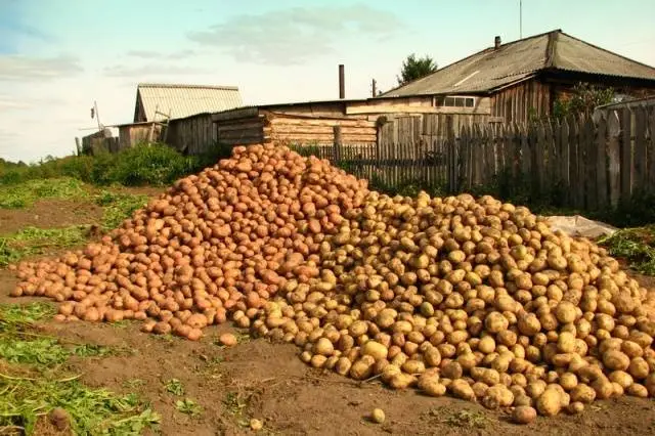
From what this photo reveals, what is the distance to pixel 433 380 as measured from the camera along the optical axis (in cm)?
384

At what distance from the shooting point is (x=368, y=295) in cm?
482

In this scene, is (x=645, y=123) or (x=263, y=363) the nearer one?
(x=263, y=363)

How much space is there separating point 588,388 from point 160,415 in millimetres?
2695

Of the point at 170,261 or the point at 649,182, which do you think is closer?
the point at 170,261

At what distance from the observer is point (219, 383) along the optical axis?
13.3 ft

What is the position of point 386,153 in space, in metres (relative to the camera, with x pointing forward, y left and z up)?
(12.79, -1.33, 1.47)

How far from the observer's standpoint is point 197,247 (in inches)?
247

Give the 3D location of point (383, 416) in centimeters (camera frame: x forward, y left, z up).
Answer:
(345, -34, -121)

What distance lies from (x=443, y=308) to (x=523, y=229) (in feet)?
3.60

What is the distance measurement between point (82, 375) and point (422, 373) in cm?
231

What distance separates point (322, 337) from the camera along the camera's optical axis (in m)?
4.57

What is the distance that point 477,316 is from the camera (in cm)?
432

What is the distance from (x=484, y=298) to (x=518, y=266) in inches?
17.3

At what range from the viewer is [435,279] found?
470 centimetres

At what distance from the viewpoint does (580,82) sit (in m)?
20.5

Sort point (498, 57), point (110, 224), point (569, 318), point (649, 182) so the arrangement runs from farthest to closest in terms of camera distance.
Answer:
point (498, 57)
point (110, 224)
point (649, 182)
point (569, 318)

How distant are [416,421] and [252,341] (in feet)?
6.20

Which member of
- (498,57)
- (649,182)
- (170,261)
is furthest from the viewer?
(498,57)

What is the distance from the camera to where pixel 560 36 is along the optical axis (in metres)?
25.4

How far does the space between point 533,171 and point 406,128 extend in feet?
24.0

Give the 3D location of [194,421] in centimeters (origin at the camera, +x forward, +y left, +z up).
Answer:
(348, 81, -125)

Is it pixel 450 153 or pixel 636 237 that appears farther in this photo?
pixel 450 153
